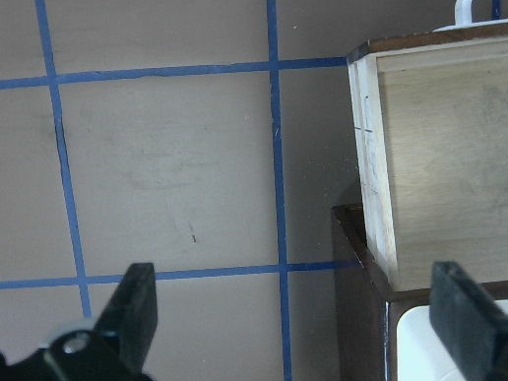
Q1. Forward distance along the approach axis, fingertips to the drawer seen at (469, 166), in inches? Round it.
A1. about 10 in

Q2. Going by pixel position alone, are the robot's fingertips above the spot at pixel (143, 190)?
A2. no

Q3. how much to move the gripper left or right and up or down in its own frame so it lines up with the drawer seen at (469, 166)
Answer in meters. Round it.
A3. 0.17 m to the right, then 0.02 m down

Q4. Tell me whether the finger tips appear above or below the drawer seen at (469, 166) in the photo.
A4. below

